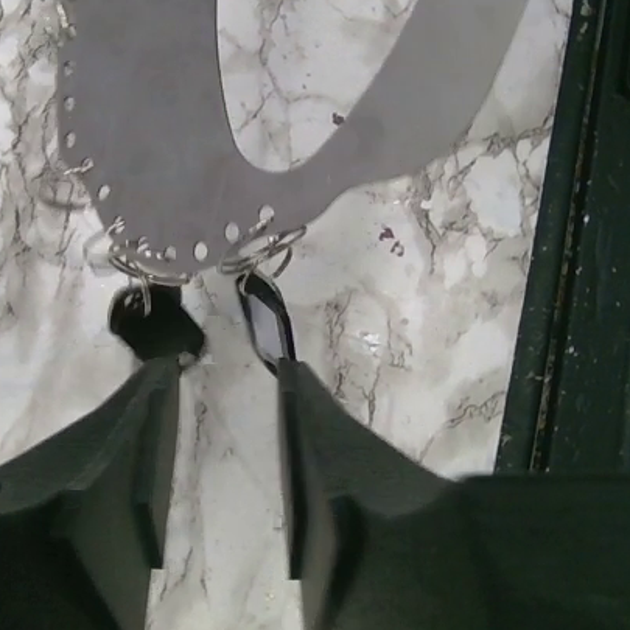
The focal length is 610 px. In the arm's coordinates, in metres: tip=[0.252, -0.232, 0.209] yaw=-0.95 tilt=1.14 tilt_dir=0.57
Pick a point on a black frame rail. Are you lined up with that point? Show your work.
Black frame rail: at (624, 229)
Going straight down, the gripper lands at: (208, 425)
Error right in the picture ≈ 0.270 m
Error up in the picture ≈ 0.127 m
Picture right, in the arm's axes = (cos(yaw), sin(yaw)) = (cos(-0.95), sin(-0.95)) = (0.582, -0.813)
Picture up, in the arm's axes = (-sin(yaw), cos(yaw)) = (0.813, 0.582)
Move = error right · picture right + error up · picture up = 0.270 · (0.582, -0.813) + 0.127 · (0.813, 0.582) = (0.260, -0.146) m
Target = tip + move = (0.252, -0.232) + (0.260, -0.146) = (0.512, -0.378) m
Distance to move = √(0.260² + (-0.146)²) = 0.298 m
Lined up (within 0.02 m)? 0.298 ≥ 0.02, so no
